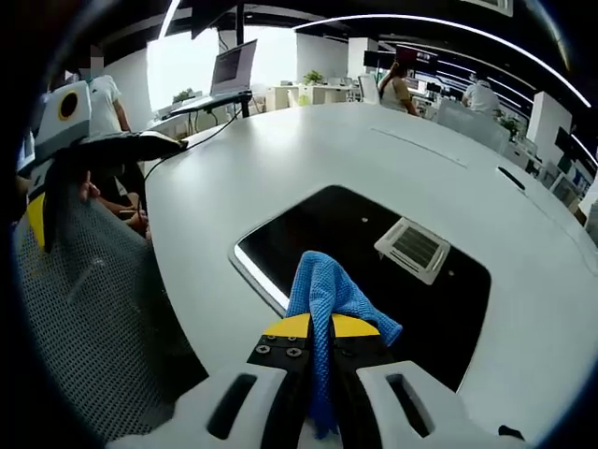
### What is the depth value of point (471, 234)?
From where the picture was taken, point (471, 234) is about 187 millimeters away.

### Tell me how much more distant point (277, 103) is than point (371, 97).
Point (277, 103) sits deeper in the scene than point (371, 97), by 2207 millimeters.

### Give me the depth of point (254, 293).
Looking through the camera, point (254, 293) is about 146 millimeters away.

